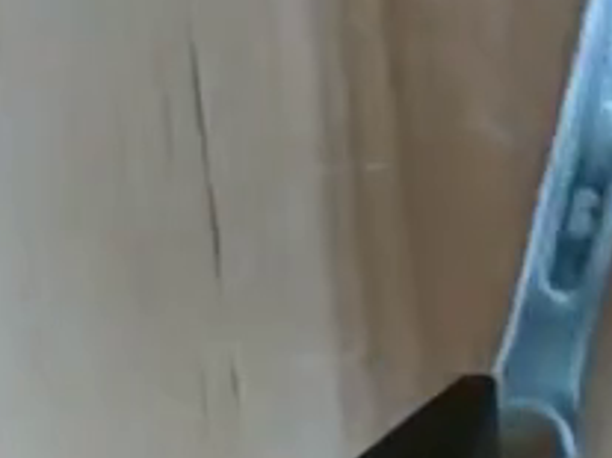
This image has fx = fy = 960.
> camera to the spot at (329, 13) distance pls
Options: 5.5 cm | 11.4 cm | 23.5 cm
11.4 cm
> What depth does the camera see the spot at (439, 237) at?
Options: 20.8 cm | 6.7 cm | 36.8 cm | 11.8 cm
11.8 cm
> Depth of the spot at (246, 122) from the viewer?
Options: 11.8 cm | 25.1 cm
11.8 cm
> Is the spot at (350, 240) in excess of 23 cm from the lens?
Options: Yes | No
No
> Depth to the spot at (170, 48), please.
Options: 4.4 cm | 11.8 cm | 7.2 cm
11.8 cm
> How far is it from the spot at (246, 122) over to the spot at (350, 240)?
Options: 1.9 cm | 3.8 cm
1.9 cm
